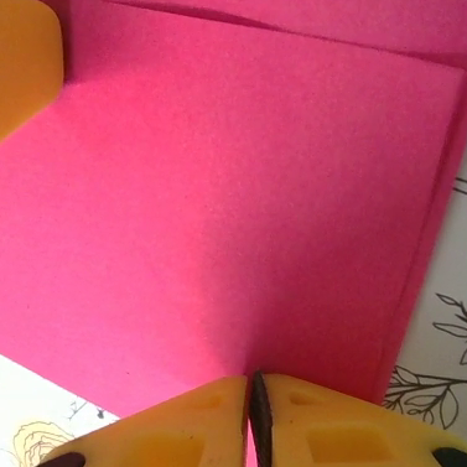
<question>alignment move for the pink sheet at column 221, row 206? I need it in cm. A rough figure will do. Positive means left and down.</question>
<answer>[+1, -4]</answer>
